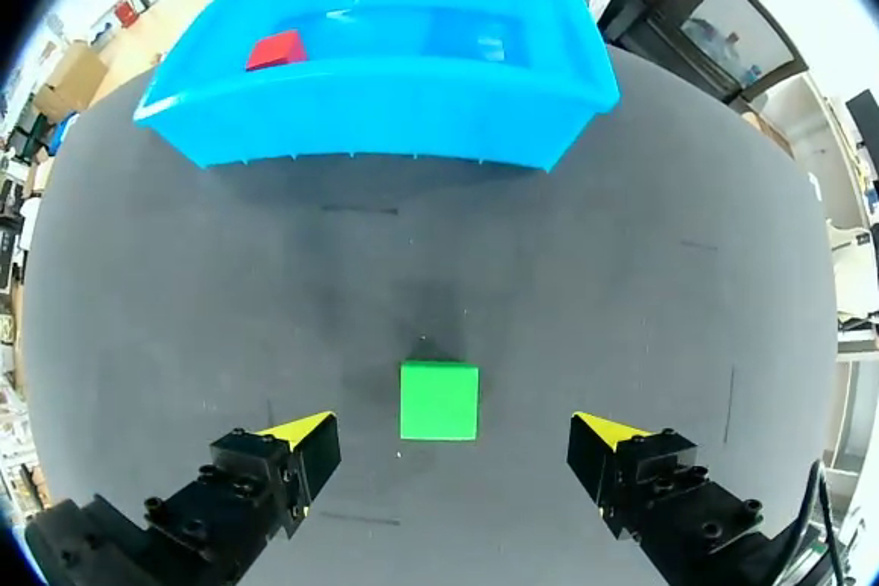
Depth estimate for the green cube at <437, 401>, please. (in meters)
Maybe 0.114 meters.
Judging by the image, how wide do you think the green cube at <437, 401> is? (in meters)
Just about 0.029 meters.
